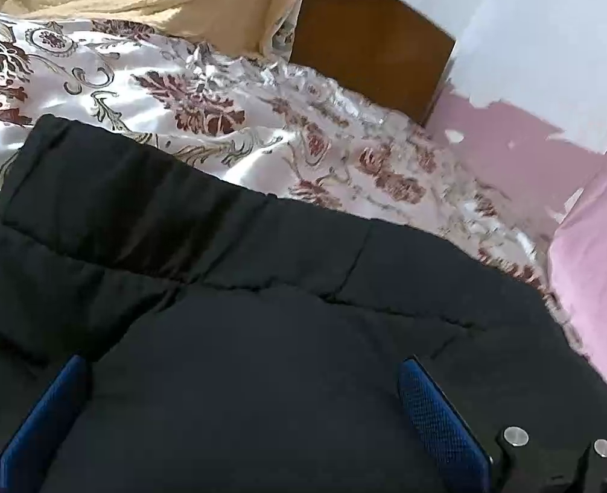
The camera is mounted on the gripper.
ok so pixel (x=349, y=180) and pixel (x=480, y=51), which one is further away from the camera in this shot
=> pixel (x=480, y=51)
Pixel (x=476, y=219) vs pixel (x=355, y=195): is the first one nearer the camera? Write 1 for yes and 0 for no.
=> 0
Give me the direct distance from pixel (x=349, y=180) to pixel (x=172, y=151). Use centimeters.
=> 27.5
Report the depth value at pixel (x=333, y=176). Use centimeters.
=> 49.5
Estimate the camera's range to pixel (x=172, y=151). Use centimeters.
=> 30.1
Give me the depth of pixel (x=54, y=461). Use centimeters.
=> 6.6
What's the 3D distance pixel (x=480, y=51) to pixel (x=355, y=195) (centimeters)?
=> 138.4
